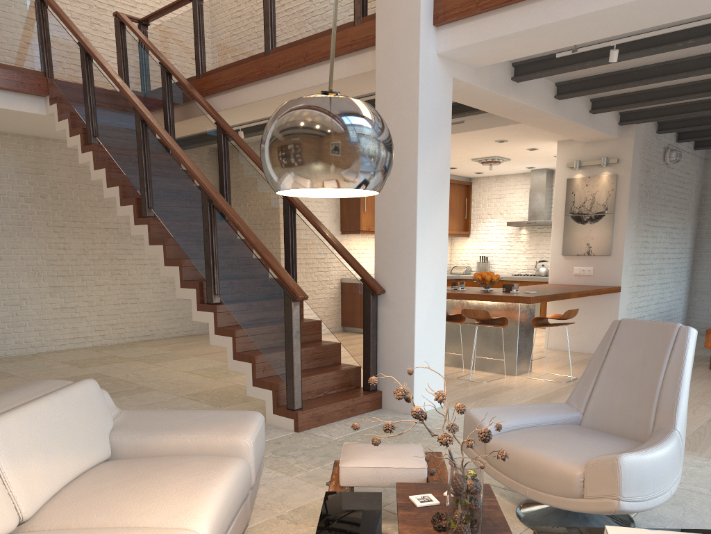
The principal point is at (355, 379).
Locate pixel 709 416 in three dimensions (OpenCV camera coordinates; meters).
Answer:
(2.99, 0.30, 5.10)

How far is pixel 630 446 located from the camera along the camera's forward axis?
2.95 metres

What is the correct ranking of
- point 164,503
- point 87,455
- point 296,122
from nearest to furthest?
point 296,122 → point 164,503 → point 87,455

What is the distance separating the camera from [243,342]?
5.08 meters

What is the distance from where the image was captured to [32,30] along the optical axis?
21.5ft

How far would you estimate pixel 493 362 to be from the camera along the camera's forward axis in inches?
273

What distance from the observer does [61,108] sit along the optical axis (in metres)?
6.57

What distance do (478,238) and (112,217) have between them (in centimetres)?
693

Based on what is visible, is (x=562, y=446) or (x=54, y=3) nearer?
(x=562, y=446)

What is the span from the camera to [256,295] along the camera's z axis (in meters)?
4.82

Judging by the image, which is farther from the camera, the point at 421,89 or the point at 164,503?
the point at 421,89

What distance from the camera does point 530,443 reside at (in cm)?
299

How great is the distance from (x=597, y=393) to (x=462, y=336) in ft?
12.7

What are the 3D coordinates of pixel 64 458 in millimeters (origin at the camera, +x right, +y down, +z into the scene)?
(-1221, 330, 2543)

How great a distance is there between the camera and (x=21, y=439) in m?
2.32

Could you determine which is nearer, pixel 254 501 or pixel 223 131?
pixel 254 501

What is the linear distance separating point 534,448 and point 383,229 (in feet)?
8.97

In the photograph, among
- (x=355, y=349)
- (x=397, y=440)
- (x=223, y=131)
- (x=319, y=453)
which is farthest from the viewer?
(x=223, y=131)

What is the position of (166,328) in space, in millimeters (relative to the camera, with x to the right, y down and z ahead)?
(-3052, -832, 9799)

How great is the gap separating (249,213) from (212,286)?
132 cm

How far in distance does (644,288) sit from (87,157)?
23.9 ft

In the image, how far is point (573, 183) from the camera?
805cm

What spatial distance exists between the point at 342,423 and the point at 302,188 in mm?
3623
